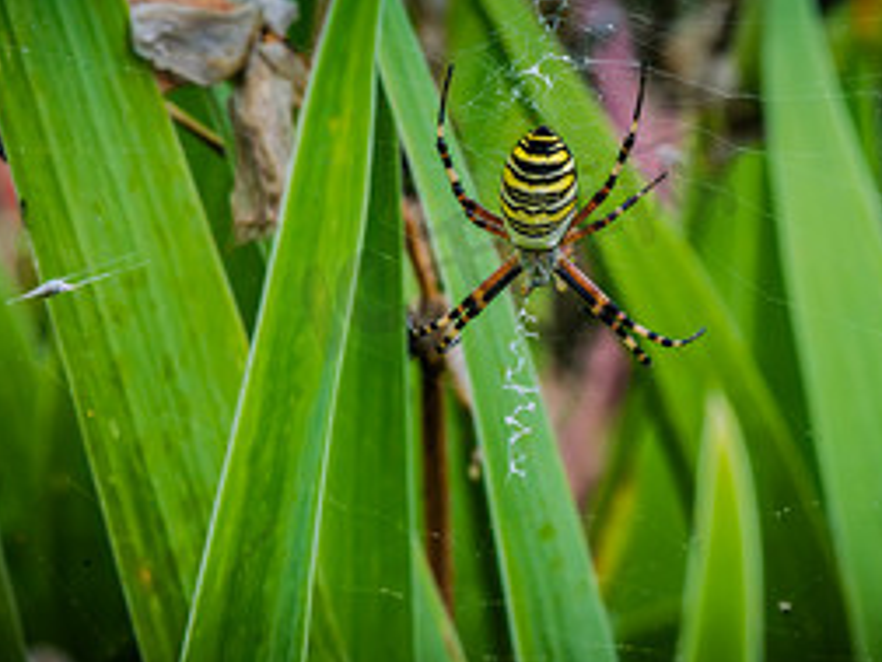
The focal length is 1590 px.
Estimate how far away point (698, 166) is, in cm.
23.9
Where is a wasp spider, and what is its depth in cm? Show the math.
Pixel: (544, 229)
Edge pixels: (453, 68), (642, 362)
Size in pixels = sqrt((642 - 453)^2 + (362 - 68)^2) = 350 px
Physical size ≈ 4.4 cm
Distance = focal length * physical size / size in pixels = 1590 * 4.4 / 350 = 20.0 cm
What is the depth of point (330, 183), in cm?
16.7
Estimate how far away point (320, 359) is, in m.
0.167
